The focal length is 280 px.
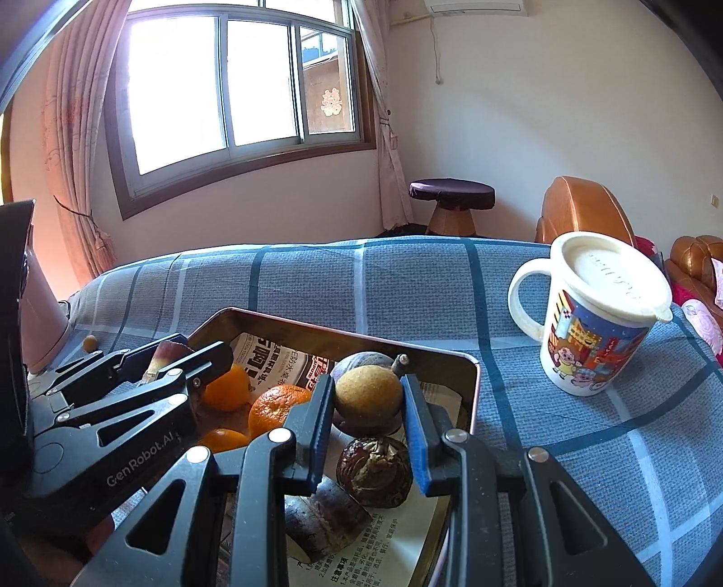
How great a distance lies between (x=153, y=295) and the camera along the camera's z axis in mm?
272

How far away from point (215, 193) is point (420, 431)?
1.374m

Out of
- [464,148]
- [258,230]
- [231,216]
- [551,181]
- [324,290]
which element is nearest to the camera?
[324,290]

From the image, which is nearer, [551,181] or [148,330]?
[148,330]

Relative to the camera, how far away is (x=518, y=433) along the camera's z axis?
14.8cm

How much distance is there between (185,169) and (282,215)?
2.063ft

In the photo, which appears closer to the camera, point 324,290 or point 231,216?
point 324,290

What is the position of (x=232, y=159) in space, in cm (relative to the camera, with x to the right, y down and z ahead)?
(-67.0, -77.5, 114.7)

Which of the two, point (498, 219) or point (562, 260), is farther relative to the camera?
point (498, 219)

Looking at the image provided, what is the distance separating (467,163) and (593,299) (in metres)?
2.269

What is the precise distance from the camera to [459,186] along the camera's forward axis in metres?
1.703

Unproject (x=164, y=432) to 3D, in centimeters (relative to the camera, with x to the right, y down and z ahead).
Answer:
(-6.9, 4.2, 7.0)

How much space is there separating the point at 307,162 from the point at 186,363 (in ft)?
5.469

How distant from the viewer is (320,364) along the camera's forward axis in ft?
0.671

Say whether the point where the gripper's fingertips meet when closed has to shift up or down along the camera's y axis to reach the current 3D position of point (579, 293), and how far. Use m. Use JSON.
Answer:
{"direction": "up", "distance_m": 0.047}

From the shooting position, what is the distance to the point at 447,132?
1.845 m

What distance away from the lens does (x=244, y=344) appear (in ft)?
0.733

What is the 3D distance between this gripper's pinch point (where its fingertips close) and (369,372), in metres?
0.022

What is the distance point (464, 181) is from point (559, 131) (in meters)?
0.920

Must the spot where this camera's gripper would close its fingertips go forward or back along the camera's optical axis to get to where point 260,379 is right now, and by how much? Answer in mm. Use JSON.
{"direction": "forward", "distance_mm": 73}

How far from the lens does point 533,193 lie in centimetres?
173.9

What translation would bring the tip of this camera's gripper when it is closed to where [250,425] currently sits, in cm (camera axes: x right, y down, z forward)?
(-6.6, 2.9, 1.1)

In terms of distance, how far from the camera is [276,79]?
1.162m

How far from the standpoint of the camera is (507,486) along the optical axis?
6.1 centimetres

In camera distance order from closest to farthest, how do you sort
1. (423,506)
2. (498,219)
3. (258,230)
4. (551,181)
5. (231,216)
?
1. (423,506)
2. (231,216)
3. (258,230)
4. (551,181)
5. (498,219)

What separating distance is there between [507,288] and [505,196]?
2153 mm

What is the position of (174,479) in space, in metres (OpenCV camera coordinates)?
(-0.050, 0.045, 0.051)
